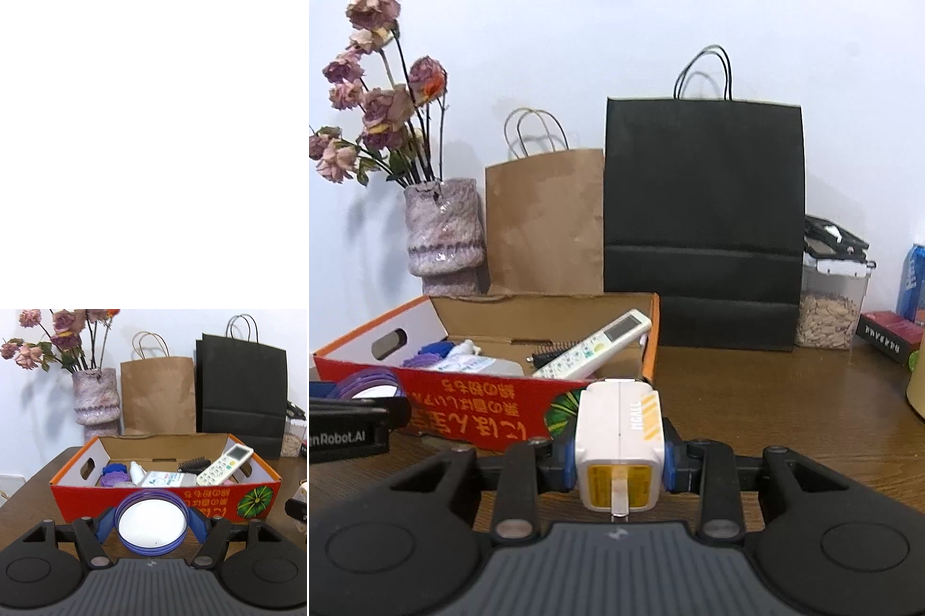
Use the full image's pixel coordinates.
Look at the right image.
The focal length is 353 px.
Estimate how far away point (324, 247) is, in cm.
65.3
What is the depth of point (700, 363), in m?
0.404
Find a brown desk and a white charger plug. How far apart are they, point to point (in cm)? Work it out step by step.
Brown desk: at (784, 393), depth ≈ 33.0 cm
White charger plug: at (618, 445), depth ≈ 11.0 cm
Difference in the image plane ≈ 17.0 cm
Depth difference = 33.0 - 11.0 = 22.0 cm
Straight-line distance = √(difference in the image plane² + depth difference²) = √(17.0² + 22.0²) = 27.8 cm
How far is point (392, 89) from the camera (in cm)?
30.9
